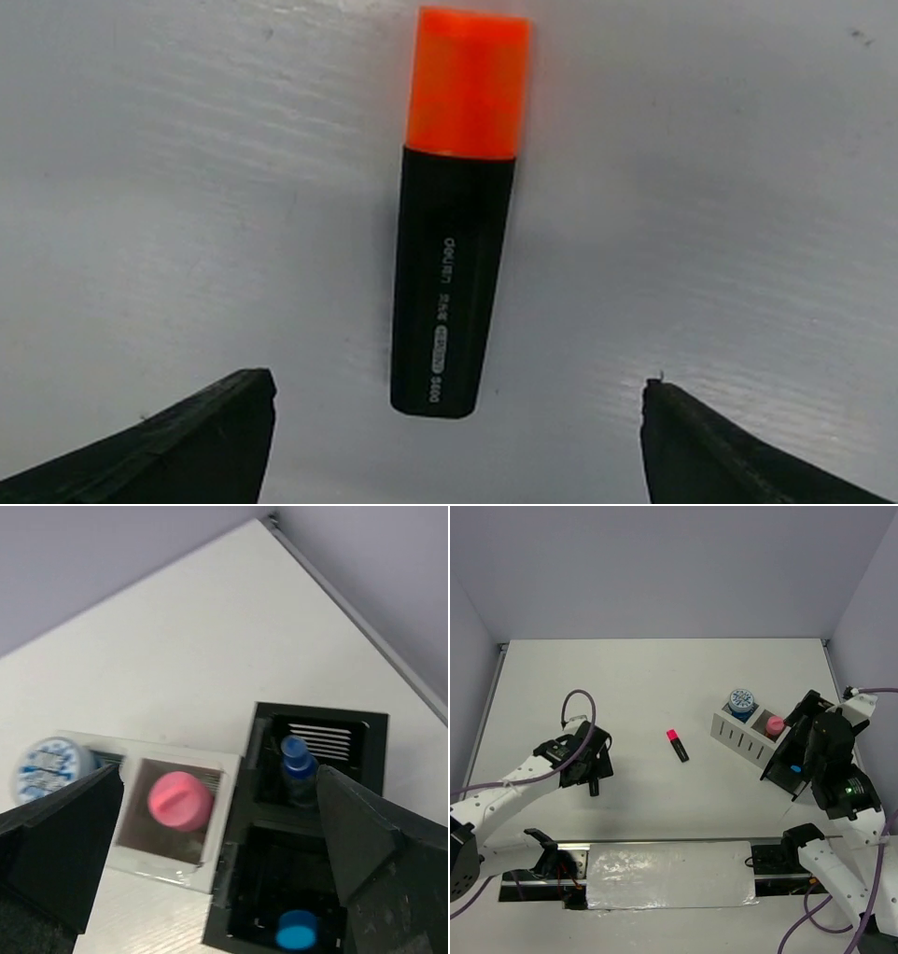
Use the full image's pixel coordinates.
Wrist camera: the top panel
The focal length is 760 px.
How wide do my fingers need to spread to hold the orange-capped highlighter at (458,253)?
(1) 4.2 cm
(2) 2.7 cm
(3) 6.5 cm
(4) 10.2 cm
2
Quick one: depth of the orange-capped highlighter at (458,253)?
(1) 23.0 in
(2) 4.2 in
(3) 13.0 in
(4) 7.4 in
4
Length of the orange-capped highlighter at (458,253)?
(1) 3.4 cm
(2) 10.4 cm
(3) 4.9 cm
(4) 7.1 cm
2
